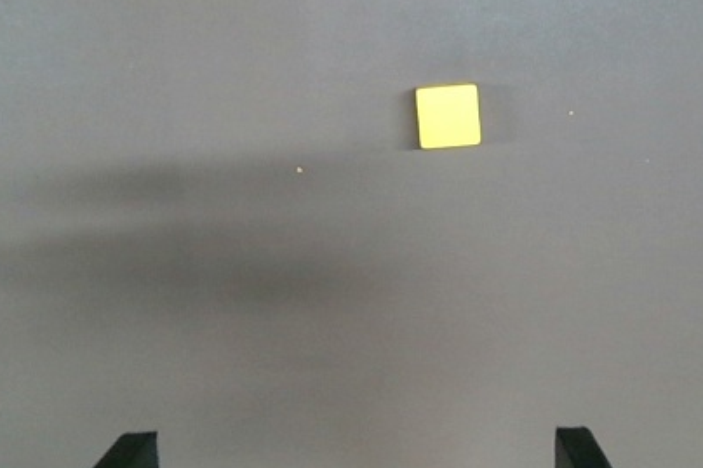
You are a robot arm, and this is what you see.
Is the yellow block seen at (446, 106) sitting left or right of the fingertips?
right
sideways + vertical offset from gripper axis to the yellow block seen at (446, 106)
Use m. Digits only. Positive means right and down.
(0.050, -0.088)
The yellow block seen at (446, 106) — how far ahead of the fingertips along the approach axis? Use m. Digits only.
0.402
